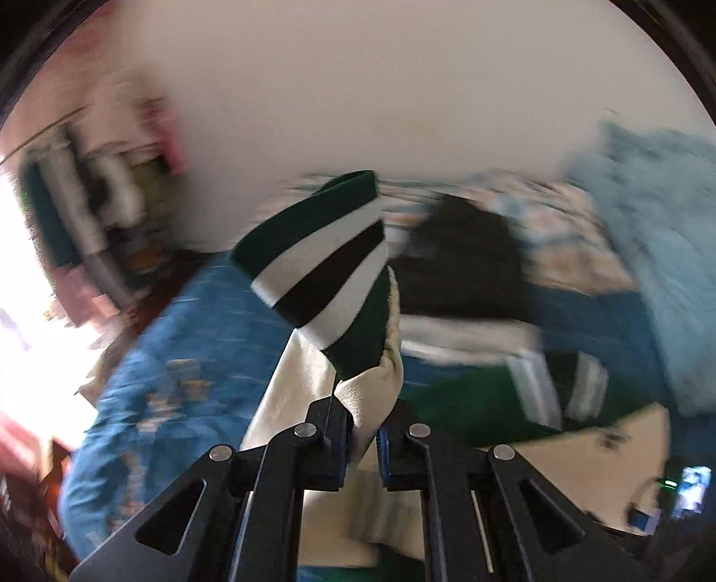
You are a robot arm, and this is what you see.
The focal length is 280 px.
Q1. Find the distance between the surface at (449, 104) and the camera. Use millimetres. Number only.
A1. 714

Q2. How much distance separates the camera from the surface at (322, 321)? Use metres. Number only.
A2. 0.08

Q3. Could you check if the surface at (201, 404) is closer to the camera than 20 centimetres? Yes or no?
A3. no

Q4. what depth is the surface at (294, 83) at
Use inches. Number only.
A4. 31

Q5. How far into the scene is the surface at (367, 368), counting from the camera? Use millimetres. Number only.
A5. 88

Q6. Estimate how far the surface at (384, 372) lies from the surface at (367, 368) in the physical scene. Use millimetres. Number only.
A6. 6

